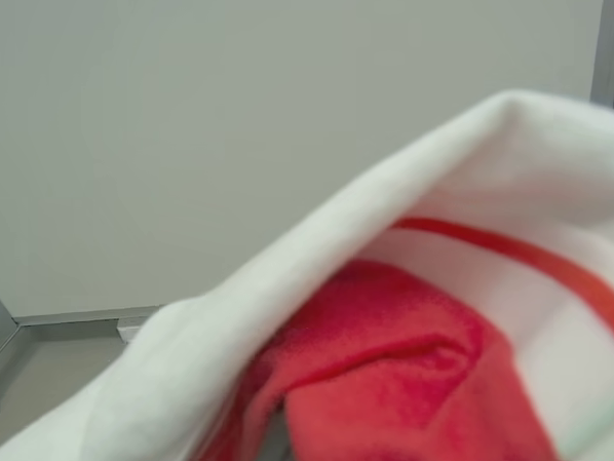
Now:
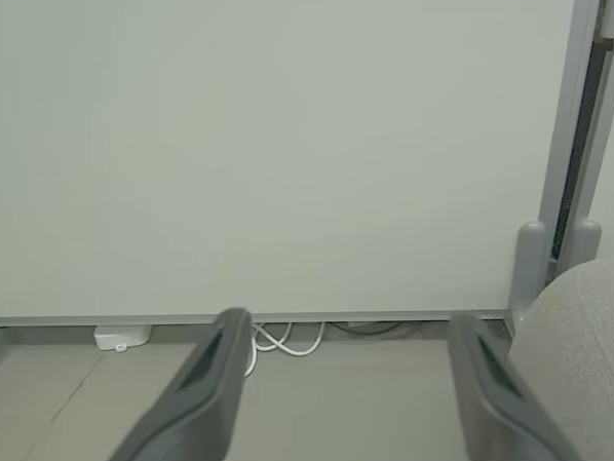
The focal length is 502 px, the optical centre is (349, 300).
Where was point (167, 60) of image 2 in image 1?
[152, 31]
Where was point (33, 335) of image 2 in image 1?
[58, 331]
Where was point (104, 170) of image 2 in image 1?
[102, 159]
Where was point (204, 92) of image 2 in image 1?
[196, 63]
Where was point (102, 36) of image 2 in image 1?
[79, 12]
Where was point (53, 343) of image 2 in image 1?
[79, 338]
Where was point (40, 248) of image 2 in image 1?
[50, 246]
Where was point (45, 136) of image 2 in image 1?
[37, 127]
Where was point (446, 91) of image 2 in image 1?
[465, 35]
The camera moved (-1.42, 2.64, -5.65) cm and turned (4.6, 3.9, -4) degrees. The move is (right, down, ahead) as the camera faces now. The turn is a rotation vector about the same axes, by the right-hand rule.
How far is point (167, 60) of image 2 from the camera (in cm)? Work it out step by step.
Same point in image 1: (152, 31)
Lens distortion: small
With the camera's turn undone = (152, 31) rotated by (-4.6, -3.9, 4) degrees = (138, 60)
Disparity in x = 138 - 167 = -29 px
Pixels from centre = 138 - 349 = -211 px
Depth = (focal length * move right - pixels from centre * move ahead) / disparity = (502 * (-1.42) - (-211) * (-5.65)) / (-29) = (-712.84 - 1192.15) / (-29) = -1904.99 / (-29) = 65.7 cm
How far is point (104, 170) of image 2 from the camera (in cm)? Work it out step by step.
Same point in image 1: (102, 159)
Lens distortion: small
With the camera's turn undone = (102, 159) rotated by (-4.6, -3.9, 4) degrees = (73, 179)
Disparity in x = 73 - 104 = -31 px
Pixels from centre = 73 - 349 = -276 px
Depth = (focal length * move right - pixels from centre * move ahead) / disparity = (502 * (-1.42) - (-276) * (-5.65)) / (-31) = (-712.84 - 1559.4) / (-31) = -2272.24 / (-31) = 73.3 cm
